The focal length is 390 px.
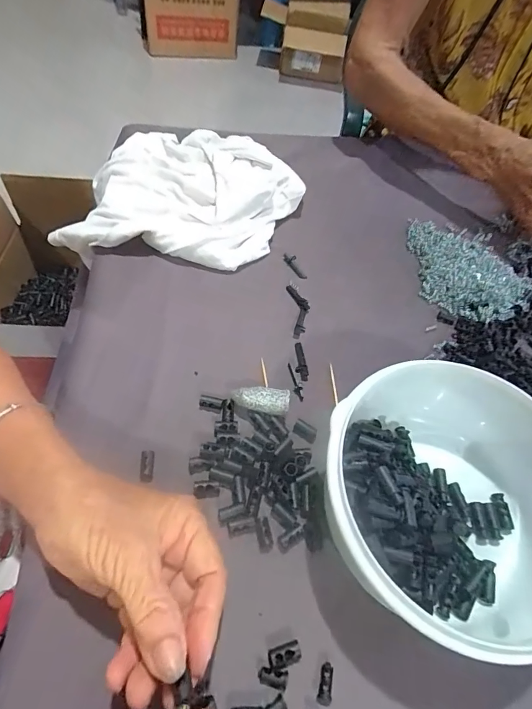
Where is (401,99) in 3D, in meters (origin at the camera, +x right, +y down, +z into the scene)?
(0.159, -0.299, 0.450)

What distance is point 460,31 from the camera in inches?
18.01

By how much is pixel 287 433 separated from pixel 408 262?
244 mm

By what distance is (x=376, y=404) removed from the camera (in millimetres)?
302

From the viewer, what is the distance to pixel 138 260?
39.7 cm

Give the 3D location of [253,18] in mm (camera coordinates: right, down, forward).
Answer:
(-60, -1635, 1852)

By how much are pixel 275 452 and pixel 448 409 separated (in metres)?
0.135

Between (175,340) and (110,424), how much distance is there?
0.089 meters

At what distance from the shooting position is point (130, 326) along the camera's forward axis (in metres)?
0.349

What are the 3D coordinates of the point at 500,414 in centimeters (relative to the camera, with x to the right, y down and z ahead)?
(16.7, 4.3, 28.3)

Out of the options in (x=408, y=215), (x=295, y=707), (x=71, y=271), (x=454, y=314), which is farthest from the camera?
(x=71, y=271)

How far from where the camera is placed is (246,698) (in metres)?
0.230

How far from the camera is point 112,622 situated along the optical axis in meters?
0.235

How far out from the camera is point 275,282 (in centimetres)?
39.8

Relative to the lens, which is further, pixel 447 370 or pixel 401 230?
pixel 401 230

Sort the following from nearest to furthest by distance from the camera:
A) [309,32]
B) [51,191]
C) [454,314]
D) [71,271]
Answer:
[454,314] → [51,191] → [71,271] → [309,32]

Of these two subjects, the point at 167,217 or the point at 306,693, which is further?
the point at 167,217

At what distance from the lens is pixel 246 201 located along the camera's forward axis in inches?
16.44

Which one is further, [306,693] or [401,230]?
[401,230]

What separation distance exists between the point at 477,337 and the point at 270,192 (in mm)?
253

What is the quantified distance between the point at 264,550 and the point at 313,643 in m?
0.059

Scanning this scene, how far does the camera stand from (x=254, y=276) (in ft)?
1.313

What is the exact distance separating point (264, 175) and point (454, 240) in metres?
0.228
